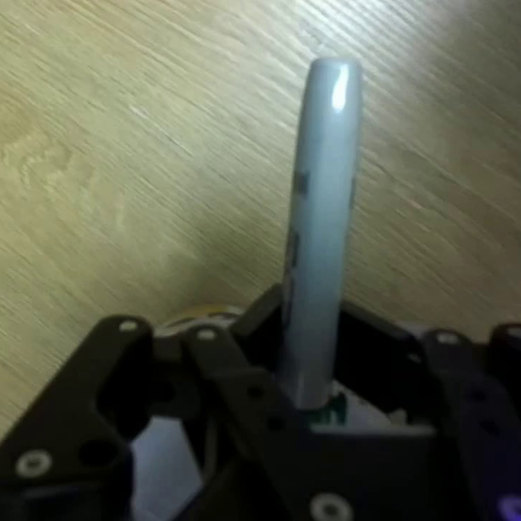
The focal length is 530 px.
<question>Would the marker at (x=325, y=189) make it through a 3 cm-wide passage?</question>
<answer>Yes</answer>
